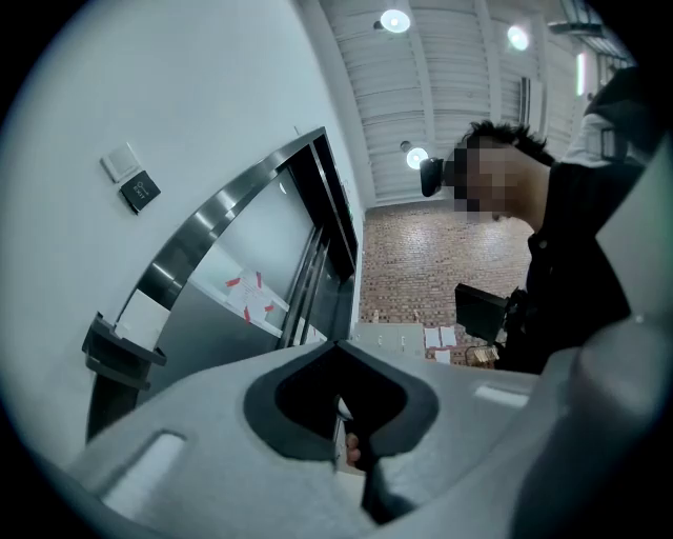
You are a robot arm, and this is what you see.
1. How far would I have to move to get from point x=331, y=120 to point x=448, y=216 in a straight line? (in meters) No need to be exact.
3.74 m.
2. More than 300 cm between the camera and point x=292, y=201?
No.
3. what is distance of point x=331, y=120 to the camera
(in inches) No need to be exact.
91 in.
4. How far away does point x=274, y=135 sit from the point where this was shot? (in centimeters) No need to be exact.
81 cm.
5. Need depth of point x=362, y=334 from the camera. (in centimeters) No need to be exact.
207 cm.
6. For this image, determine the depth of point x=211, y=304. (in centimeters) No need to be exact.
60 cm.
